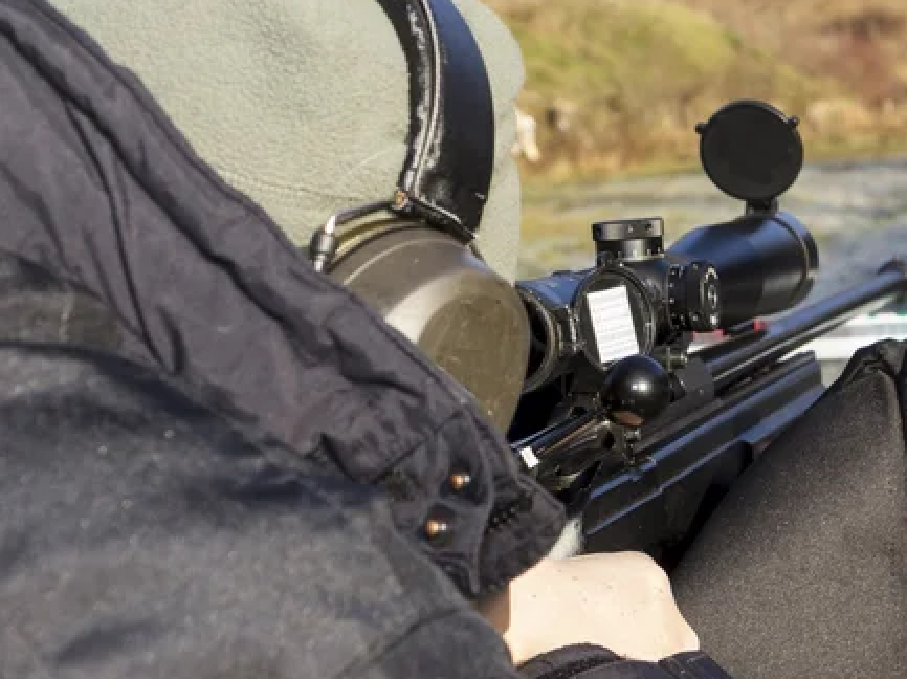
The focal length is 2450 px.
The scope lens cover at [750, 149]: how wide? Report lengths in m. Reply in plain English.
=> roughly 0.07 m
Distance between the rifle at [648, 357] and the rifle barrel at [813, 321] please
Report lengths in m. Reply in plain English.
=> Roughly 0.33 m in a straight line.
